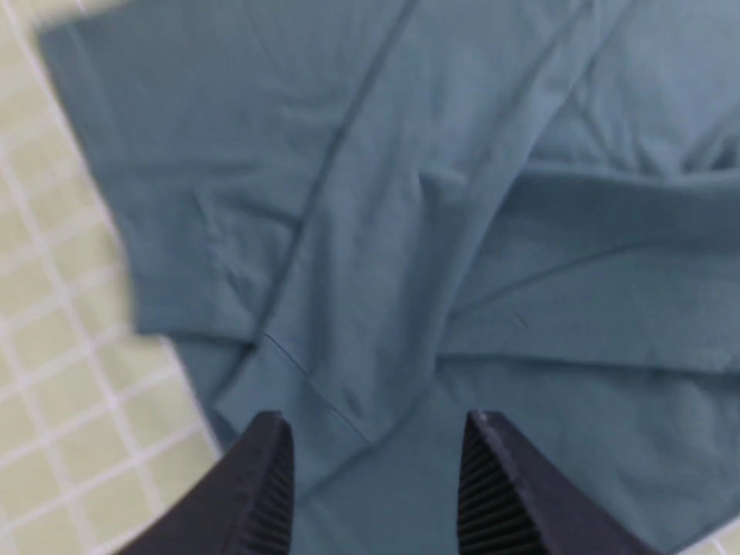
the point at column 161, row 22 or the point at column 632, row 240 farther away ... point at column 161, row 22
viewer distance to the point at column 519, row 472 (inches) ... 3.6
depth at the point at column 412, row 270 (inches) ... 17.9
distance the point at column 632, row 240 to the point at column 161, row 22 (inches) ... 14.7
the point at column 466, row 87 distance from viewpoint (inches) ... 18.7
